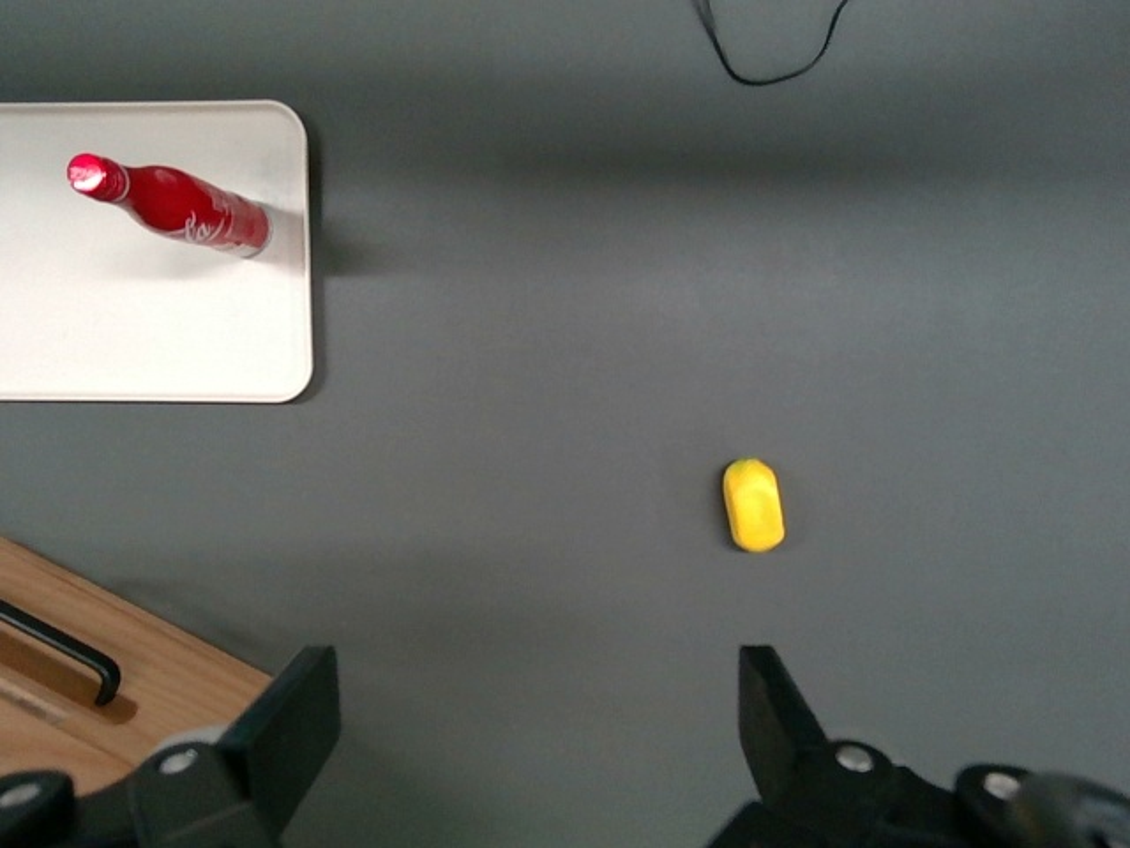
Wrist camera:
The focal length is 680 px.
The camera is 61.7cm above the tabletop.
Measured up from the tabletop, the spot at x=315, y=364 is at 0.0cm.
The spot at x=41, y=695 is 14.9cm above the tabletop.
